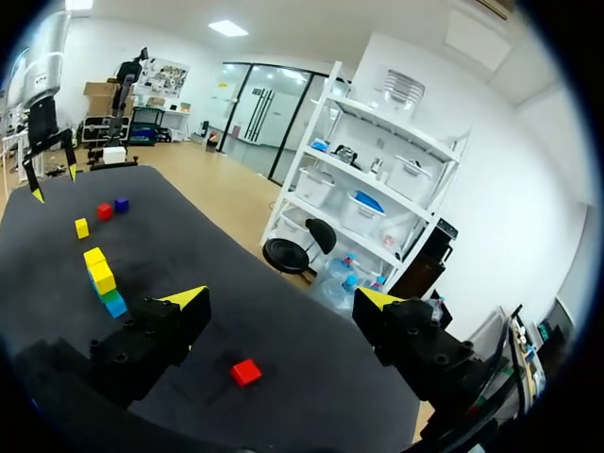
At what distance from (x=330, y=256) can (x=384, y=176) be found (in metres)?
0.84

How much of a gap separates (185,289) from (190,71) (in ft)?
14.79

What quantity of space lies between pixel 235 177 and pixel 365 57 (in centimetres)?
258.1

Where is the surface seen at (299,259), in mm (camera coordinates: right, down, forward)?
(72, 253, 1259)

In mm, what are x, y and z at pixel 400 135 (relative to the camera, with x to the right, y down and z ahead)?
(945, -709, 1382)

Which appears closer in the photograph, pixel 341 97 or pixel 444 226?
pixel 341 97

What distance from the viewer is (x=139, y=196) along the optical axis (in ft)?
1.58

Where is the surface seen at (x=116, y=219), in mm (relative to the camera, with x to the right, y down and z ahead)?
(-431, 0, 363)

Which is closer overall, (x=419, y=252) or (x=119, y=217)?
(x=119, y=217)

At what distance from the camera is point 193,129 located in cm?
405.3

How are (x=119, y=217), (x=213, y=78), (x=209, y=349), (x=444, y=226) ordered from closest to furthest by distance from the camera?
(x=209, y=349) → (x=119, y=217) → (x=444, y=226) → (x=213, y=78)

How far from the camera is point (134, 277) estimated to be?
0.904ft

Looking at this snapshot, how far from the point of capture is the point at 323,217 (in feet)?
4.90

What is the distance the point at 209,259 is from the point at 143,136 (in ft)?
13.15

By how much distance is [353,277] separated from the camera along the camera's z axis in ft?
3.54

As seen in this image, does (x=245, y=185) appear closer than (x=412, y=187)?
No

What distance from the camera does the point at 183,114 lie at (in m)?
3.54

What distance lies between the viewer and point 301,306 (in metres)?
0.40

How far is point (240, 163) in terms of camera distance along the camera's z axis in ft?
12.90

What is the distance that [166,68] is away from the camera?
242.2cm

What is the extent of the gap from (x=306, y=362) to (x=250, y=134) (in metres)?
4.04

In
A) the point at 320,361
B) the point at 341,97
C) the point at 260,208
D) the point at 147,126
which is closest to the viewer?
the point at 320,361

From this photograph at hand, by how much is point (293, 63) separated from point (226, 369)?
158.53 inches
